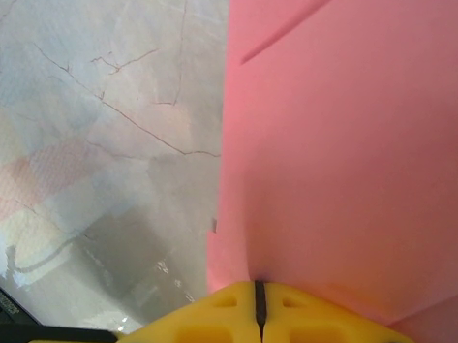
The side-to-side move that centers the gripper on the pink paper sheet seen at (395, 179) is 2.0 cm to the right.
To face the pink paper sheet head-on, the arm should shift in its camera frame up.
